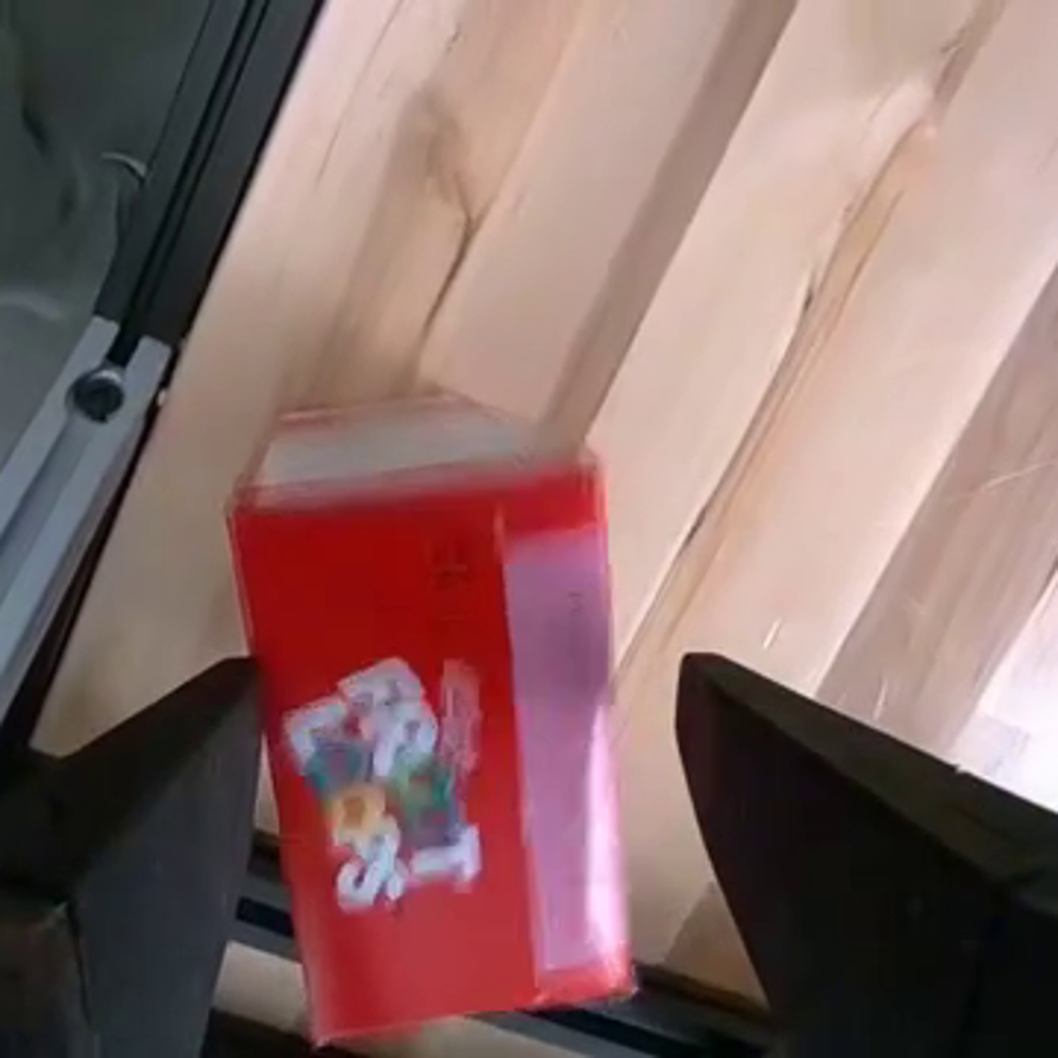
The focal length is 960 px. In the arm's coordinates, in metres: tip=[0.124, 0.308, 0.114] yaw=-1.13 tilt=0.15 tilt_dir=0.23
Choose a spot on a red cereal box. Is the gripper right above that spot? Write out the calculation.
Red cereal box: at (439, 721)
Where the gripper would land: (480, 689)
Offset right in the picture ≈ -0.004 m
Offset up in the picture ≈ -0.004 m
Picture right, in the arm's axes = (cos(yaw), sin(yaw)) = (cos(-1.13), sin(-1.13)) = (0.427, -0.904)
Picture up, in the arm's axes = (-sin(yaw), cos(yaw)) = (0.904, 0.427)
Move = offset right × picture right + offset up × picture up = -0.004 × (0.427, -0.904) + (-0.004) × (0.904, 0.427) = (-0.005, 0.002) m
Target = tip + move = (0.124, 0.308) + (-0.005, 0.002) = (0.119, 0.310) m
Distance to move = √((-0.005)² + 0.002²) = 0.005 m
Lined up (within 0.02 m)? 0.005 < 0.02, so yes
